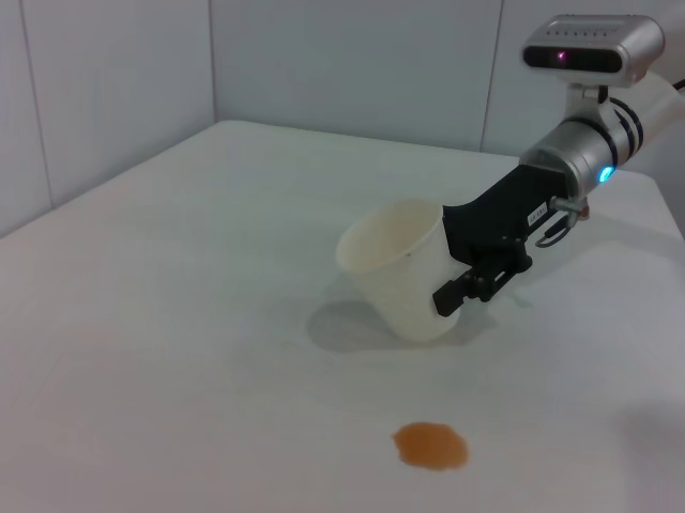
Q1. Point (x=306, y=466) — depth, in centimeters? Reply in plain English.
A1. The range from the camera to point (x=306, y=466) is 34.8 centimeters.

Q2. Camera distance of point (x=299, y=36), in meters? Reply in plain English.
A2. The z-distance from the camera to point (x=299, y=36) is 0.837 meters.

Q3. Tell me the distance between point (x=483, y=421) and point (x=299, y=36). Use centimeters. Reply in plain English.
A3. The Euclidean distance from point (x=483, y=421) to point (x=299, y=36) measures 60.3 centimeters.

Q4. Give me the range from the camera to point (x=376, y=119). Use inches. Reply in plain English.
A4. Relative to the camera, point (x=376, y=119) sits at a depth of 34.0 inches.

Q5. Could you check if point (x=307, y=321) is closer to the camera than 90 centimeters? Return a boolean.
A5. True

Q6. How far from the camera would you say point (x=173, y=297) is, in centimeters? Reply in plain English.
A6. The estimated depth of point (x=173, y=297) from the camera is 48.8 centimeters.

